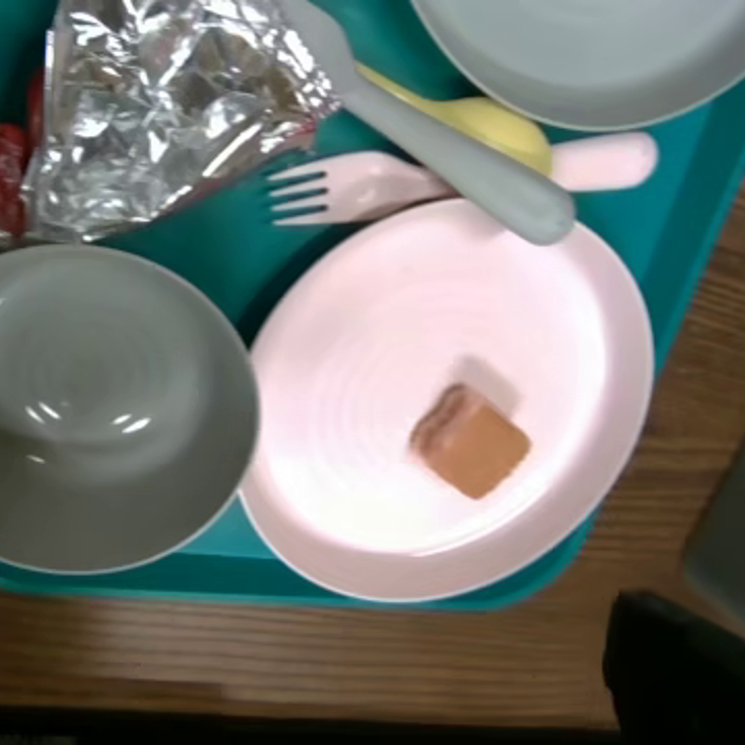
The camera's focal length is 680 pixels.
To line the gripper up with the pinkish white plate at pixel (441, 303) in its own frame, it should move 63 mm to the right and 24 mm down.
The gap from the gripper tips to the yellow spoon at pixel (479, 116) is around 200 mm.
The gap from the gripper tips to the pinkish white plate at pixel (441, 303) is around 204 mm.
